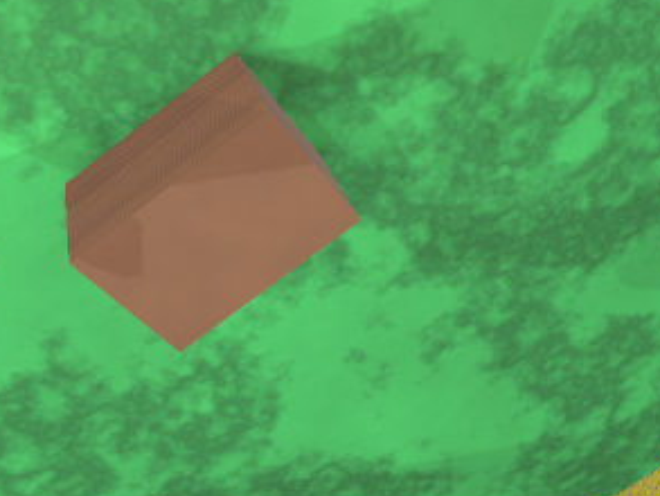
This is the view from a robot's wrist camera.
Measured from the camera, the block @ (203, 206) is 0.19 m away.
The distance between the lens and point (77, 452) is 0.28 m.
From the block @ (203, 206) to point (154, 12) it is 0.05 m.
